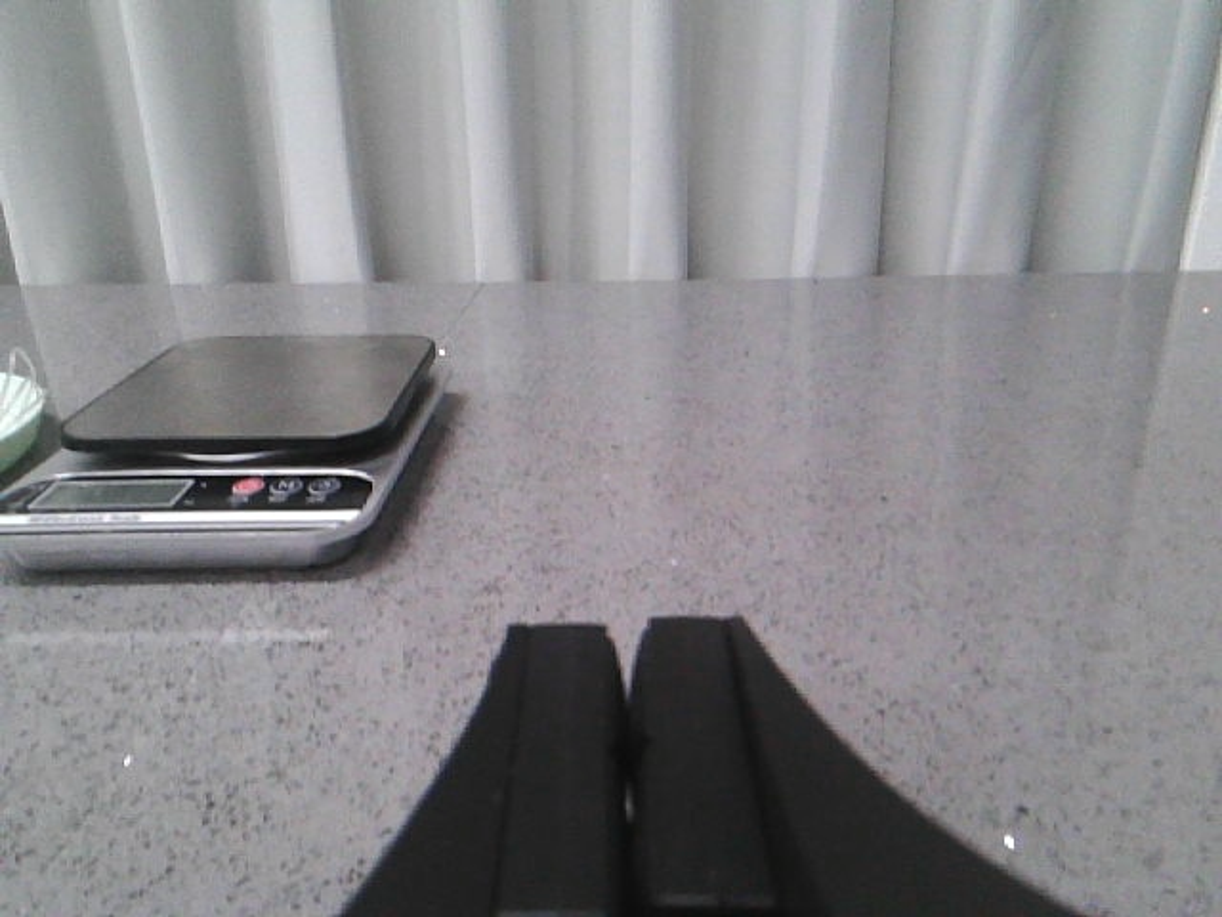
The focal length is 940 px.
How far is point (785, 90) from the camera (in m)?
0.739
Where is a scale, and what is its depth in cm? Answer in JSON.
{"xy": [243, 449], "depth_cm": 37.9}
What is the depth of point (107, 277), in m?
0.821
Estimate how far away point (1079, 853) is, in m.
0.221
